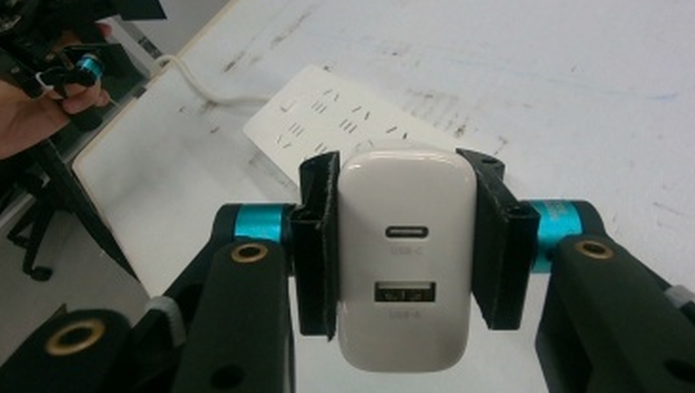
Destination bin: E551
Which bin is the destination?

The destination bin is E551.

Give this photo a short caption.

A robotic gripper holds a white USB charger above a worn white table.

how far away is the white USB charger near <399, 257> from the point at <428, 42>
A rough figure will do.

31 centimeters

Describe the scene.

A black gripper with blue metallic parts holds a white charger with two USB ports over a scuffed white table. A white power strip with a cable lies on the table behind it. At the upper left, a person's hand is holding similar black and blue equipment.

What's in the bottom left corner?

It's part of a black mechanical gripper linkage with a brass-coloured ring.

